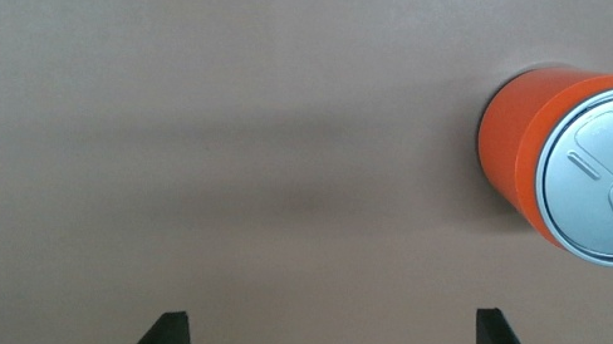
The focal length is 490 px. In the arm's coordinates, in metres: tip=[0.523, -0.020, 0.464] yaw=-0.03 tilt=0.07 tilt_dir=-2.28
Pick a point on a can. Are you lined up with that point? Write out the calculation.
Can: at (607, 160)
Going straight down, the gripper lands at: (369, 124)
Offset right in the picture ≈ 0.214 m
Offset up in the picture ≈ -0.005 m
Picture right, in the arm's axes = (cos(yaw), sin(yaw)) = (cos(-0.03), sin(-0.03)) = (1.000, -0.030)
Picture up, in the arm's axes = (-sin(yaw), cos(yaw)) = (0.030, 1.000)
Move = offset right · picture right + offset up · picture up = 0.214 · (1.000, -0.030) + (-0.005) · (0.030, 1.000) = (0.214, -0.011) m
Goal = tip + move = (0.523, -0.020) + (0.214, -0.011) = (0.737, -0.031) m
Distance to move = √(0.214² + (-0.011)²) = 0.214 m
Lined up (within 0.02 m)? 0.214 ≥ 0.02, so no
